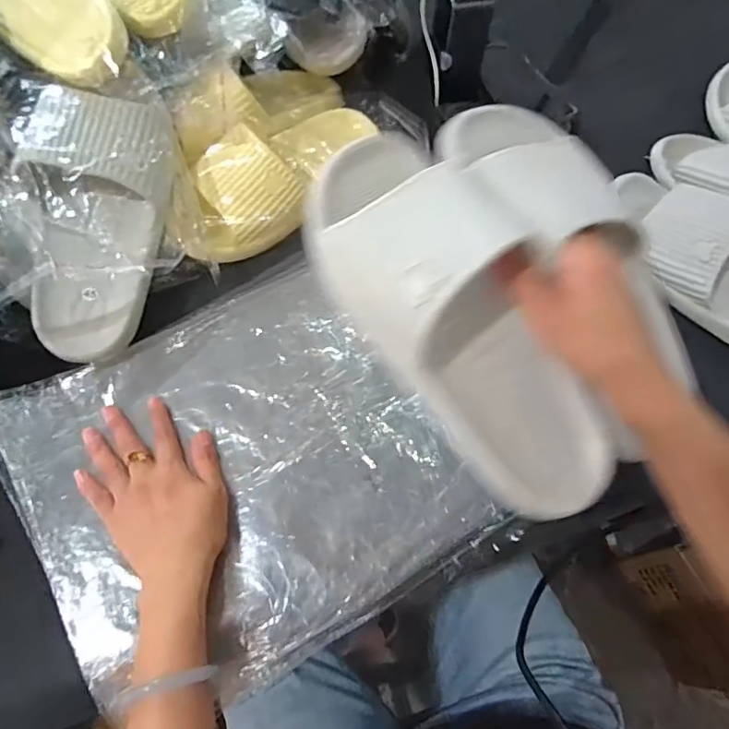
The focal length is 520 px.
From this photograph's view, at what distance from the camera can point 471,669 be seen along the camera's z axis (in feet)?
1.928

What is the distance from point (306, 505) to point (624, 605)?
3.331 ft

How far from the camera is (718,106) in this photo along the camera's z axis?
63.5 cm

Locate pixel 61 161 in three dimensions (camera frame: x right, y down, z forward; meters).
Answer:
(-0.249, -0.166, 0.423)

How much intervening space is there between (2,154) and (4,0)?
0.156 m

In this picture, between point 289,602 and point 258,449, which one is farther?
point 258,449

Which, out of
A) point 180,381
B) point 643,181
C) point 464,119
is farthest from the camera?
point 643,181

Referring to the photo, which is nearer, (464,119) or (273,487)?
(464,119)

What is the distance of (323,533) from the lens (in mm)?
410

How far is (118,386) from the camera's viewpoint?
1.505 ft

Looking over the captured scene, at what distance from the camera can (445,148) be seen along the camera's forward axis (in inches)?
14.45

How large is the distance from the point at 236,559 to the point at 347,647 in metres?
0.581

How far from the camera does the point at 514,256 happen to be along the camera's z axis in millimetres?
310

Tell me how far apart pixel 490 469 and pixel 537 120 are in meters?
0.259

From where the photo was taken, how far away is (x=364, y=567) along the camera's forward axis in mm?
397

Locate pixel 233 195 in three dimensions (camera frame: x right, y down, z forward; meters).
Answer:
(-0.130, -0.168, 0.510)

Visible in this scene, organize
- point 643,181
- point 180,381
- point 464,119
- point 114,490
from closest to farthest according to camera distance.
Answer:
point 464,119 → point 114,490 → point 180,381 → point 643,181

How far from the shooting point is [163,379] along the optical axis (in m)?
0.468

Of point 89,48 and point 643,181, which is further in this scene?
point 643,181

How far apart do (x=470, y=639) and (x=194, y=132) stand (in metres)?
0.636

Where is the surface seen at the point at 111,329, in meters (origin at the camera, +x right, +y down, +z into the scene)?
(-0.227, -0.031, 0.462)

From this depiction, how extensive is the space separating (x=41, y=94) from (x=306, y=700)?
0.663 meters

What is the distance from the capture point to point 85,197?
1.388ft
